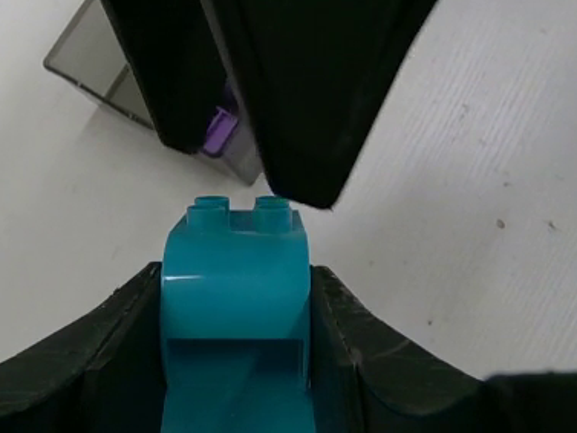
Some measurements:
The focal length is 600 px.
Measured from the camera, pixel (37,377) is 79 mm away.
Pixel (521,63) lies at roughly 380 mm from the camera.
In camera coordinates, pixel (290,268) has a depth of 128 mm.
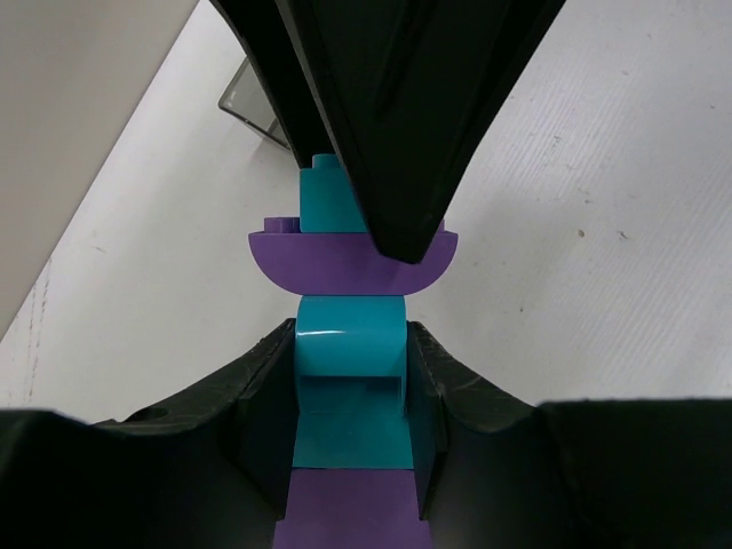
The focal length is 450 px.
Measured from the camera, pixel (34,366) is 494 mm away.
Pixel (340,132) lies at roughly 93 mm from the camera.
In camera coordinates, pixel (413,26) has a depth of 88 mm.
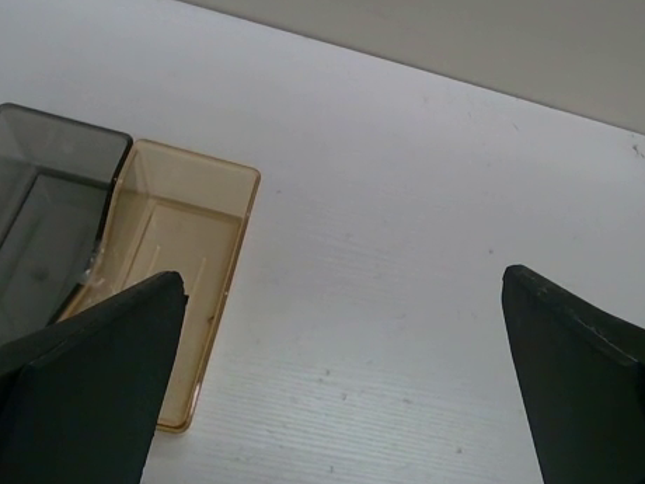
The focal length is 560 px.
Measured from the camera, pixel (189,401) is 351 mm away.
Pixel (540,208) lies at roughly 464 mm from the camera.
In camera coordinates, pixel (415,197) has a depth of 444 mm.
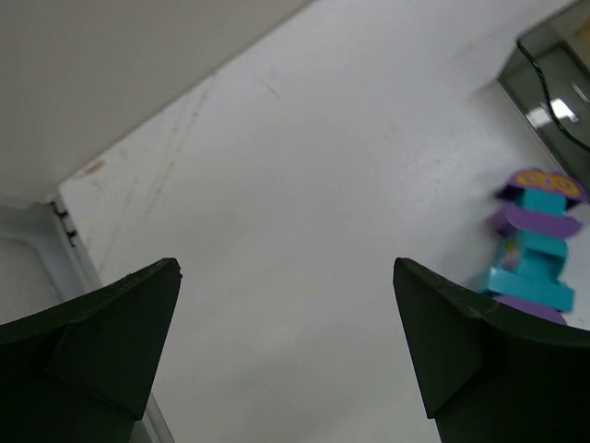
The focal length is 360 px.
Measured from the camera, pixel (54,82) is 323 mm away.
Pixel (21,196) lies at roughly 435 mm from the camera.
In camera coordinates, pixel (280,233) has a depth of 387 mm.
